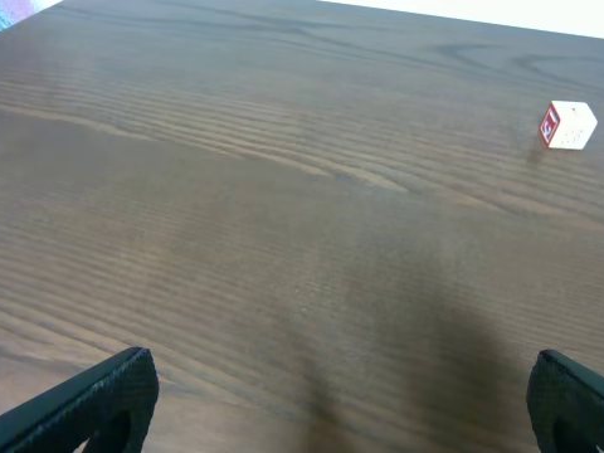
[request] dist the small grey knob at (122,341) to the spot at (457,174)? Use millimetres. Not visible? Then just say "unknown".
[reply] unknown
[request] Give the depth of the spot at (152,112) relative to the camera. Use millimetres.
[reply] Approximately 388 mm
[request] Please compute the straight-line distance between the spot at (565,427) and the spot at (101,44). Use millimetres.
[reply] Approximately 551 mm
